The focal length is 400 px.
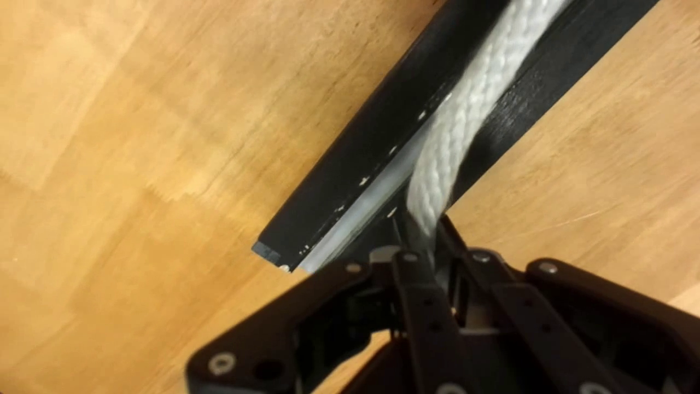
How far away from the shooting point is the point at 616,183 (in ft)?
0.851

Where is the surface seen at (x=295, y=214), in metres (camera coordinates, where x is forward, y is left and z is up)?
(0.218, 0.031, -0.008)

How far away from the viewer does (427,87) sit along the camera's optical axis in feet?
0.617

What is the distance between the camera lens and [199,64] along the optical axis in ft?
0.802

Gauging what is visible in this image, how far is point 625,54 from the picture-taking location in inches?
9.01

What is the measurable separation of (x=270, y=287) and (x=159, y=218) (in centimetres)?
9.5

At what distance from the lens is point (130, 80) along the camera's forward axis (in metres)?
0.251

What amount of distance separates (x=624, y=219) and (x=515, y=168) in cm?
8.4

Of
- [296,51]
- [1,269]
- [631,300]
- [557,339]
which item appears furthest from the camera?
[1,269]

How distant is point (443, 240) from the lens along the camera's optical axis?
0.484ft

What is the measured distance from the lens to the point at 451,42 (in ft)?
0.592

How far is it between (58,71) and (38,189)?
0.090 metres

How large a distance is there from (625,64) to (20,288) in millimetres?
459

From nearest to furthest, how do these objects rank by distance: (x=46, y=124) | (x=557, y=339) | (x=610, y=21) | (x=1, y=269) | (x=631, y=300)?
(x=557, y=339) < (x=631, y=300) < (x=610, y=21) < (x=46, y=124) < (x=1, y=269)

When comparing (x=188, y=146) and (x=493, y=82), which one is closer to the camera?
(x=493, y=82)

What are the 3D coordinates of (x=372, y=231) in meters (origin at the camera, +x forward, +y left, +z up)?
(0.219, -0.011, -0.018)

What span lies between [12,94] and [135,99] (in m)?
0.080

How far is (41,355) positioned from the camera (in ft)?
1.161

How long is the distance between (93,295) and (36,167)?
4.29 inches

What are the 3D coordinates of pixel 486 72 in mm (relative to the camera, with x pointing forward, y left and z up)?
(142, -48, 45)

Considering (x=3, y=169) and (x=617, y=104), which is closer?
(x=617, y=104)

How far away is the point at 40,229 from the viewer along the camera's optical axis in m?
0.299

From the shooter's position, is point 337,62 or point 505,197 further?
point 505,197
